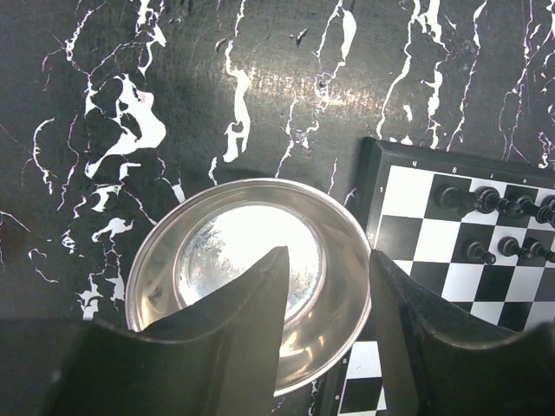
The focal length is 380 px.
**Question:** Should someone behind the camera, looking the same way, grab the board at (519,294) with their left or right hand if they want to reach across their body?
**Answer:** left

**Question:** Of two statements, 'the board at (519,294) is left of the centre' and 'the board at (519,294) is right of the centre', which is true, the second or the first?
**Answer:** the second

